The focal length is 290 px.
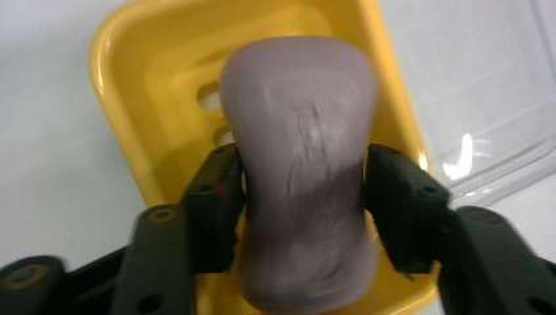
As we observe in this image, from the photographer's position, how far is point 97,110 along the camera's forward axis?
0.385 ft

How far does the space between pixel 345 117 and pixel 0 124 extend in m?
0.136

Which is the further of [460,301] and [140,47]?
[140,47]

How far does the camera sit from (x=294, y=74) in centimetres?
6.8

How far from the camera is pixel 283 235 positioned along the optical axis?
0.072 meters

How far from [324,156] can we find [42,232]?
0.125 meters

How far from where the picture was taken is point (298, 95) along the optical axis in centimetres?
6.8

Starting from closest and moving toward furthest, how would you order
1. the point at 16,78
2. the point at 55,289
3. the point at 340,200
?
the point at 55,289 < the point at 340,200 < the point at 16,78

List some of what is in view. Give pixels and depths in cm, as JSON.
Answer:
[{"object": "grey-purple soap bar", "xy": [302, 171], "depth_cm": 6.9}, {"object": "yellow soap dish", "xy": [123, 99], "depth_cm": 8.7}]

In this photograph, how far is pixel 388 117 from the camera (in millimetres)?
100

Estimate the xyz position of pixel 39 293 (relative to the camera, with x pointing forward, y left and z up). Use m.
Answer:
(0.049, 0.041, -0.024)

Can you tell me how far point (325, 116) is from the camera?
0.068 meters

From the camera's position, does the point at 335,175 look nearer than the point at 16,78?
Yes

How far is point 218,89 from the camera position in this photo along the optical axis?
11.1cm

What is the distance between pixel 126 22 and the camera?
0.268 feet

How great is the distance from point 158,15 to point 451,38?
128 mm

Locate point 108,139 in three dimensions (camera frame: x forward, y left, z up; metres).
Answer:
(0.119, 0.071, 0.008)

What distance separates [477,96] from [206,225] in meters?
0.140
